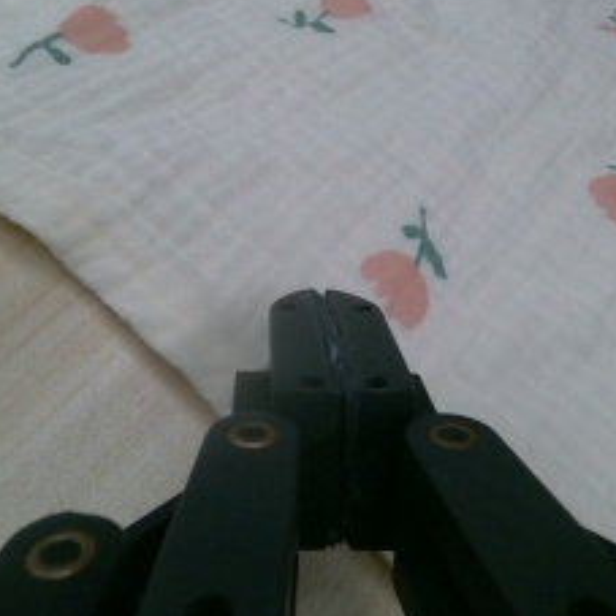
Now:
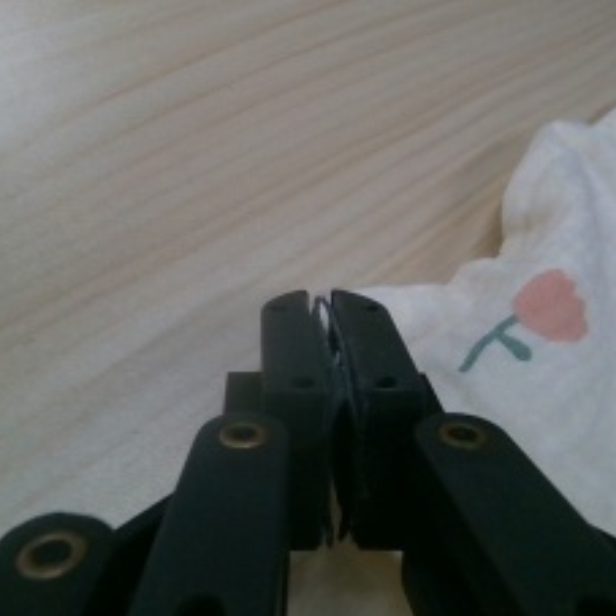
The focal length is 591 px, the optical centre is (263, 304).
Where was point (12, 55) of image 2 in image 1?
out of view
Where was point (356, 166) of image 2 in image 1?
out of view
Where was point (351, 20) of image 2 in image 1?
out of view
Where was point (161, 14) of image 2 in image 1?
out of view
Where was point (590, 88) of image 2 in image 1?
out of view
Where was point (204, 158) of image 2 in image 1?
out of view
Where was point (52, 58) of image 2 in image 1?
out of view
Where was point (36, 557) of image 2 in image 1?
on the gripper
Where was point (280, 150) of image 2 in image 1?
out of view
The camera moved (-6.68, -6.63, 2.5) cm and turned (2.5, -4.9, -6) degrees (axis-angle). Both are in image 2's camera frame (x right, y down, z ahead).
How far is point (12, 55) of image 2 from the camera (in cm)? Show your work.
Match in image 1: out of view, so can't triangulate
Depth ≈ 14.5 cm
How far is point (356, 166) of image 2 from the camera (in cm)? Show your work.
Match in image 1: out of view, so can't triangulate
Depth ≈ 15.0 cm
